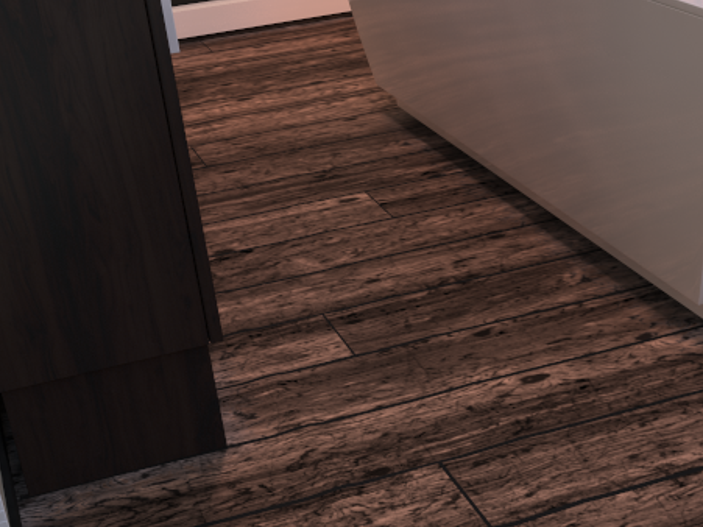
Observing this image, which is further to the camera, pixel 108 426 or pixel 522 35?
pixel 522 35

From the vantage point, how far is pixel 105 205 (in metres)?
2.07

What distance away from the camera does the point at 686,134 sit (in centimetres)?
222

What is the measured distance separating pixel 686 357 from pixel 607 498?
46cm

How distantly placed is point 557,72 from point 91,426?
1106mm

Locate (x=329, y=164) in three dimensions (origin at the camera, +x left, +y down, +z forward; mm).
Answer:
(56, -260, 3617)

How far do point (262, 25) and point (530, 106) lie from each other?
2.55m

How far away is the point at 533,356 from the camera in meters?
2.50

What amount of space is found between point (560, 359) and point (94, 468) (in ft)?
2.73

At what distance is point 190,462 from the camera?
7.55ft

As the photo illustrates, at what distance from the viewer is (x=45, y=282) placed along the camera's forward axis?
2.09m

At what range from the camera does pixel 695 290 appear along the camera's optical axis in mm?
2396

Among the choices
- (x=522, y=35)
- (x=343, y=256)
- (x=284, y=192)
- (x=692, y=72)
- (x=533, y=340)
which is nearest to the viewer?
(x=692, y=72)

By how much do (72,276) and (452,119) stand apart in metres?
1.48

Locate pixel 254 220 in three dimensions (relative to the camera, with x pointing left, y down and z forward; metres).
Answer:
(0.23, -0.10, 3.29)

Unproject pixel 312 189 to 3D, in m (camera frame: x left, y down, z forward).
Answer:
(0.10, -0.19, 3.45)

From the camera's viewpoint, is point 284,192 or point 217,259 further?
point 284,192

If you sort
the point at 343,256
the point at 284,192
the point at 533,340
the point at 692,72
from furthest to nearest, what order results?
the point at 284,192
the point at 343,256
the point at 533,340
the point at 692,72

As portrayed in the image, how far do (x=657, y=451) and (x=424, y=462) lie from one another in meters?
0.37

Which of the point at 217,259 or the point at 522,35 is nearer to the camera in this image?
the point at 522,35

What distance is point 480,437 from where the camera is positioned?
2268 millimetres

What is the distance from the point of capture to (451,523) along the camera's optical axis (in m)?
2.06

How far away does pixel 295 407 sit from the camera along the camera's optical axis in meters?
2.43
